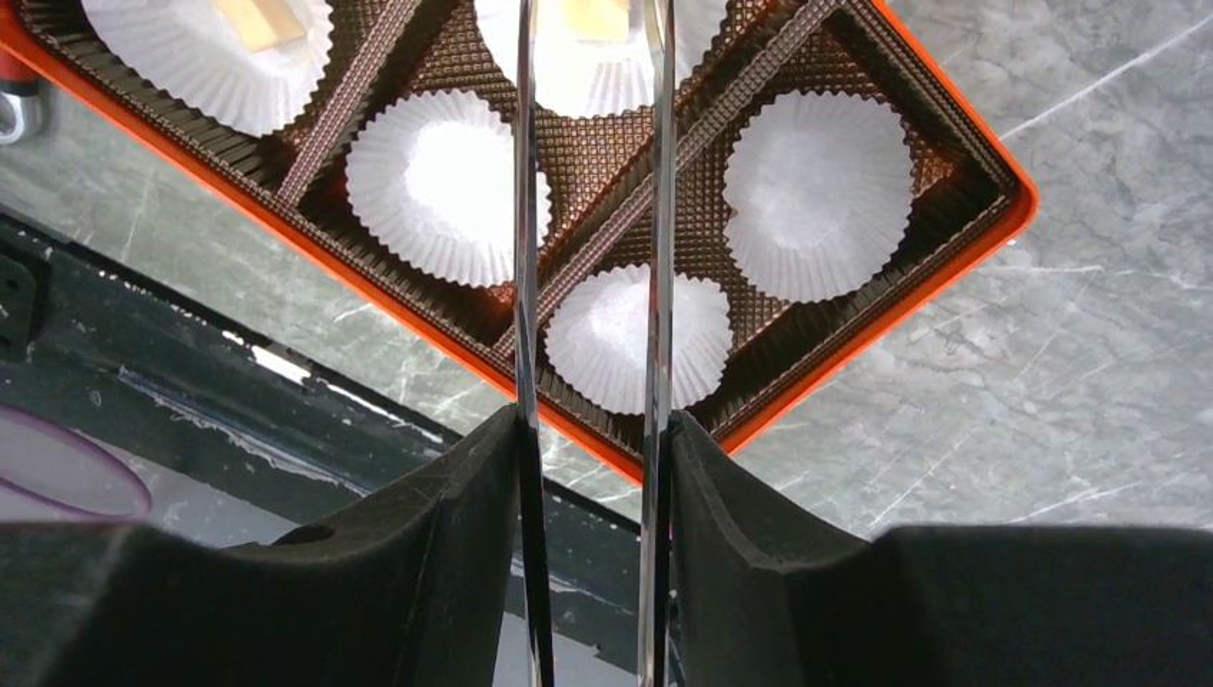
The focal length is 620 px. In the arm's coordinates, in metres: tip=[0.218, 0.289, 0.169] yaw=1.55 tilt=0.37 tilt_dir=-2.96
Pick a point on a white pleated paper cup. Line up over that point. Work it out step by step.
White pleated paper cup: pixel (818, 193)
Where the gripper would land: (627, 242)
Error right in the picture: about 0.081 m
Error up in the picture: about 0.013 m
Picture right, in the arm's axes = (cos(yaw), sin(yaw)) = (cos(1.55), sin(1.55)) = (0.021, 1.000)
Picture up, in the arm's axes = (-sin(yaw), cos(yaw)) = (-1.000, 0.021)
Move = error right * picture right + error up * picture up = 0.081 * (0.021, 1.000) + 0.013 * (-1.000, 0.021) = (-0.011, 0.081) m
New position = tip + move = (0.218, 0.289) + (-0.011, 0.081) = (0.207, 0.370) m
Length of the move = sqrt((-0.011)^2 + 0.081^2) = 0.082 m
Lined up before moving (within 0.02 m)? 0.082 >= 0.02, so no
